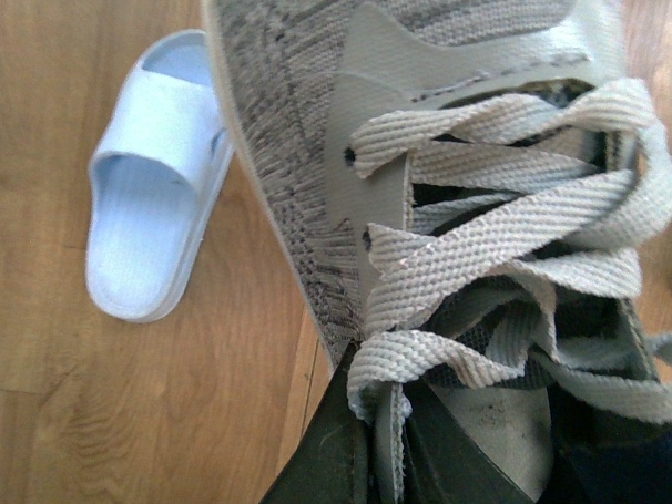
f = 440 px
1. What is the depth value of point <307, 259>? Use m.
0.107 metres
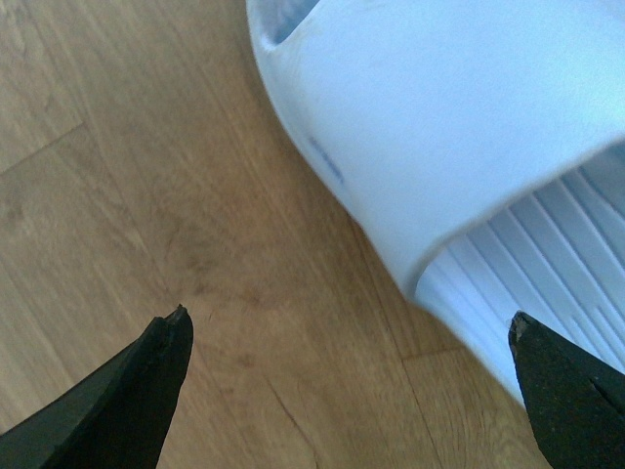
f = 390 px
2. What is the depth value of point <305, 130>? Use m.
0.130 metres
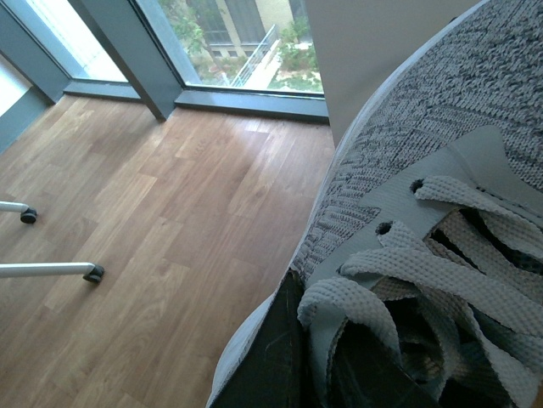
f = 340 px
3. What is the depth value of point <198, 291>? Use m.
0.849 metres
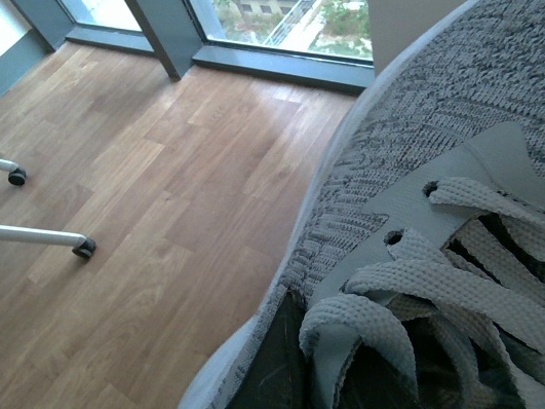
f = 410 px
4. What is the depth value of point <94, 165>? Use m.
1.227 metres
